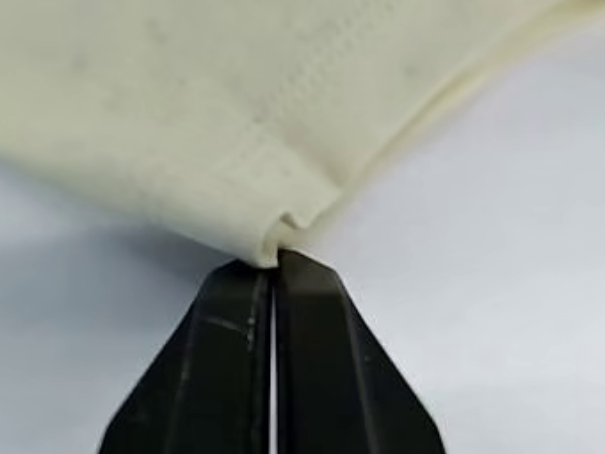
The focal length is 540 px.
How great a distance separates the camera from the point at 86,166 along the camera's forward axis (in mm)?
85

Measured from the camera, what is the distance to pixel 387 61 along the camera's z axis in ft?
0.274

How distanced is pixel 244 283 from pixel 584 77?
64mm

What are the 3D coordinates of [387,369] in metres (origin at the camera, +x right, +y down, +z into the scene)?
(0.011, 0.018, 0.068)

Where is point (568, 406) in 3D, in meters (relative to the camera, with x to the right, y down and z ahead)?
(0.043, 0.029, 0.090)

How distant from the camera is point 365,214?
89 millimetres

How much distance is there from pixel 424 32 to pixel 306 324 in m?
0.047

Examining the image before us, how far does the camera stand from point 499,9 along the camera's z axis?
0.082 m

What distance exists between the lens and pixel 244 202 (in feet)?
0.276

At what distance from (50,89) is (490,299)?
7.9cm

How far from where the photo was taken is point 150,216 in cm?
8.6

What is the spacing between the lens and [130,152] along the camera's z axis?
0.085m

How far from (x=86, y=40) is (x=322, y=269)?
0.172 ft

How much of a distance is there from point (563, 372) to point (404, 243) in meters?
0.034

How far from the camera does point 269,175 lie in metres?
0.085

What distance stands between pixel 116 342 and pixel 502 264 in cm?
6.5

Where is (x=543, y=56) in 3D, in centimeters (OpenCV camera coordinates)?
(3.9, -2.7, 8.9)

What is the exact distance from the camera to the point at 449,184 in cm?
8.9
